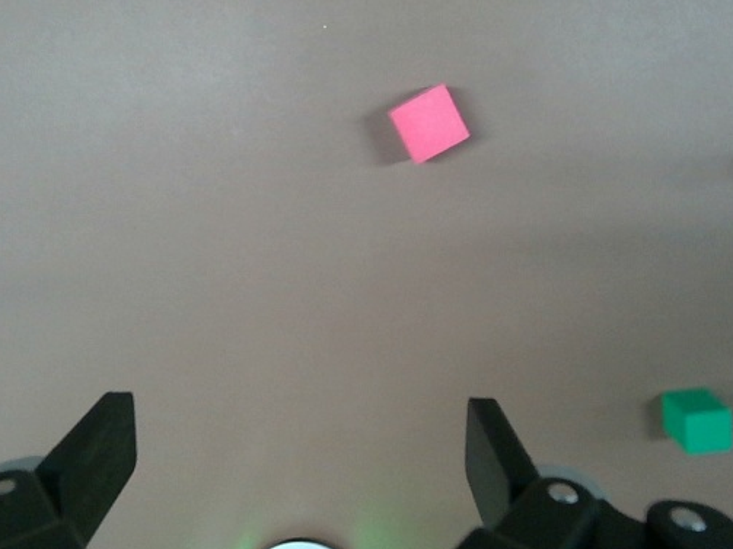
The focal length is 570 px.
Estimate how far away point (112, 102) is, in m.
0.62
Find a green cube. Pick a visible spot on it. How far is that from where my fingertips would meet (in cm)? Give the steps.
Where the fingertips would meet: pixel (301, 429), depth ≈ 16.4 cm
Green cube: pixel (697, 420), depth ≈ 61.4 cm
Ahead = object depth - fingertip depth = 61.4 - 16.4 = 45.0 cm
Right of the fingertips ≈ 40.6 cm
Down from the fingertips ≈ 16.2 cm
Distance = √(ahead² + right² + down²) = √(45.0² + 40.6² + 16.2²) = 62.7 cm
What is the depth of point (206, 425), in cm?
69.6
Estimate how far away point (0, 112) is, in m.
0.63
